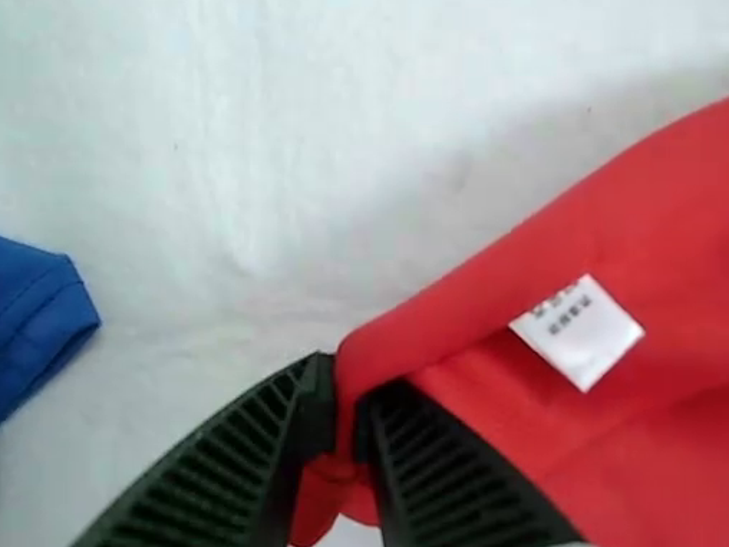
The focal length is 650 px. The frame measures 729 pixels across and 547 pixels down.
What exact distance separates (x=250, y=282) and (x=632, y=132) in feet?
0.302

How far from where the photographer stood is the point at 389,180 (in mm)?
149

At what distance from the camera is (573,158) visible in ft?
0.463

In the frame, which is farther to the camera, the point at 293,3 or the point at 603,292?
the point at 293,3

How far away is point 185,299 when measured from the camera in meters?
0.158

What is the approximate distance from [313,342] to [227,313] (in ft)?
0.073

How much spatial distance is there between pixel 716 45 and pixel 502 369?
3.20 inches

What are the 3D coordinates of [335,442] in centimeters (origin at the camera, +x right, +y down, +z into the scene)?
(-0.6, 3.4, 12.8)

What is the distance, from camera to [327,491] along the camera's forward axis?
0.137 metres

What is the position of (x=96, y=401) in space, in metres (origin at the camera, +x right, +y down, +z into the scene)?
(-0.067, 0.032, 0.163)

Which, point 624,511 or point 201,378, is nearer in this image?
point 624,511

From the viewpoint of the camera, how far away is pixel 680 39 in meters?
0.137

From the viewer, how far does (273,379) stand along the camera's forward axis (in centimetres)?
12.4

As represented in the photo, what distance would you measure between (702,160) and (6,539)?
18.7 cm

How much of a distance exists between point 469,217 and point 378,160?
25mm

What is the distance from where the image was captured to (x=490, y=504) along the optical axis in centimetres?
9.1

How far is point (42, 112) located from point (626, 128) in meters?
0.139

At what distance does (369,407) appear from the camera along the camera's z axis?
0.121m

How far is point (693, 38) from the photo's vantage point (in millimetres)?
137

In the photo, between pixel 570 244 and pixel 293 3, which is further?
pixel 293 3

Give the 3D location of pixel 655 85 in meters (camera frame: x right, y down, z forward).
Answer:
(0.062, -0.040, 0.138)
